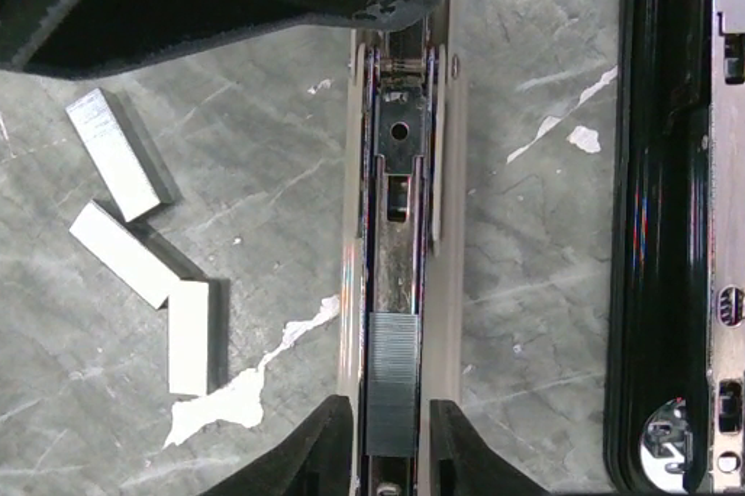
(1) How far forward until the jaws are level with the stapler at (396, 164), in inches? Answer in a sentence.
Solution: The remaining forward travel before the fingers are even with the stapler at (396, 164) is 1.8 in.
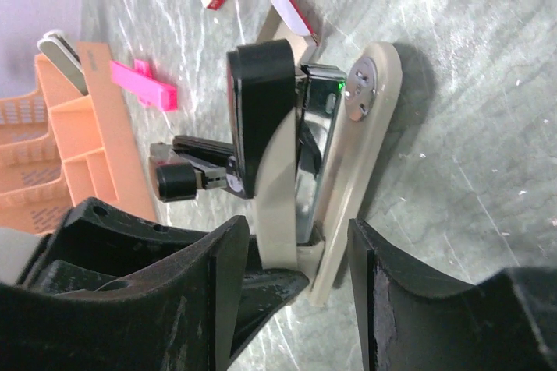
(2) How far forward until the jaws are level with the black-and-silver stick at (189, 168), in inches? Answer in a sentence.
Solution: The remaining forward travel before the fingers are even with the black-and-silver stick at (189, 168) is 2.9 in.
